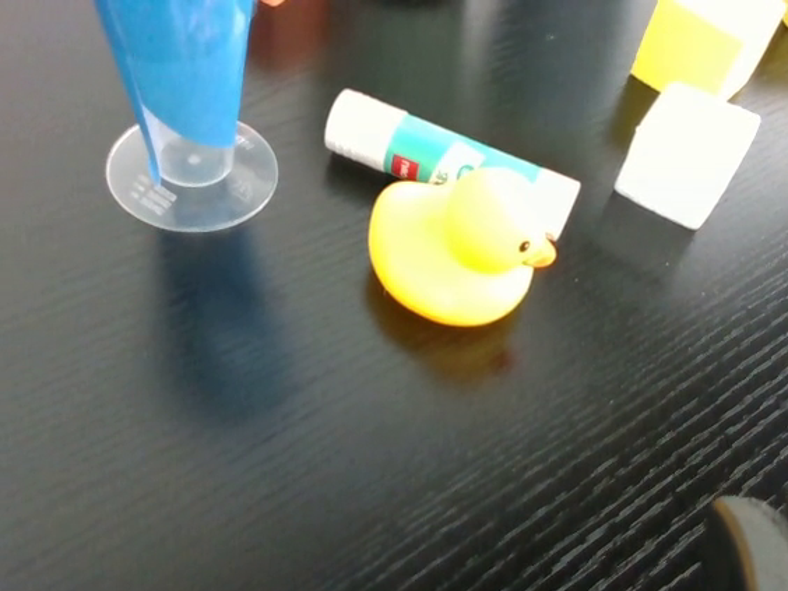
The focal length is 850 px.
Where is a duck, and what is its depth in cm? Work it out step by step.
Pixel: (454, 250)
Edges: (371, 265), (548, 235)
Size in the image = sqrt((548 - 371)^2 + (265 - 235)^2) = 180 px
True size ≈ 5.3 cm
Depth = focal length * true size / size in the image = 850 * 5.3 / 180 = 25.0 cm
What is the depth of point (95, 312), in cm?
23.6
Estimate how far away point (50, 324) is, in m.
0.231
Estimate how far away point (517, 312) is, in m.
0.261
